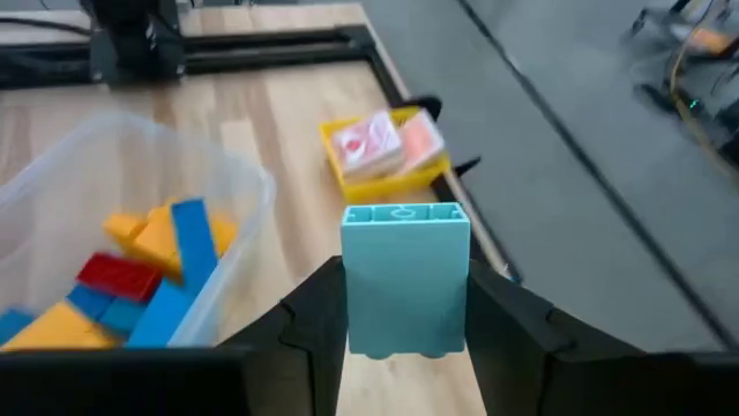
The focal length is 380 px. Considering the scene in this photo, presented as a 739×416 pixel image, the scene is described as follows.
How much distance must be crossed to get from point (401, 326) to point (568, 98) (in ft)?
8.149

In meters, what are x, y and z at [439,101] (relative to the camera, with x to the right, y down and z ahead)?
(0.112, -0.175, 0.607)

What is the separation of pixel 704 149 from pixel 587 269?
1.321m

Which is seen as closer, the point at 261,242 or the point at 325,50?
the point at 261,242

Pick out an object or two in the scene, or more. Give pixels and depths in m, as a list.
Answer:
- light teal brick (405,275): 0.095 m

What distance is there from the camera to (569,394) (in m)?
0.055

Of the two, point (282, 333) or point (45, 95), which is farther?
point (45, 95)

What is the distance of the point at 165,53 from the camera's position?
22.07 inches

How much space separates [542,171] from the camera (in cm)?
183.5

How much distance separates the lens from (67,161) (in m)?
0.322

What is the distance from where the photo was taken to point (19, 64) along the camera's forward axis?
49.6 centimetres

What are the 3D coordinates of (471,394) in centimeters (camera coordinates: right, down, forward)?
(11.1, 20.3, 41.0)

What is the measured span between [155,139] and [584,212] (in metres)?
1.839

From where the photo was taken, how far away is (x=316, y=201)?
19.93 inches

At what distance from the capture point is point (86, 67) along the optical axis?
0.532 meters

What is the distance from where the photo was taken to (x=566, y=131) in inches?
79.85

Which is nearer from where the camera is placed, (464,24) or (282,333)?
(282,333)

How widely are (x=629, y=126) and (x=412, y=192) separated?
2207 millimetres
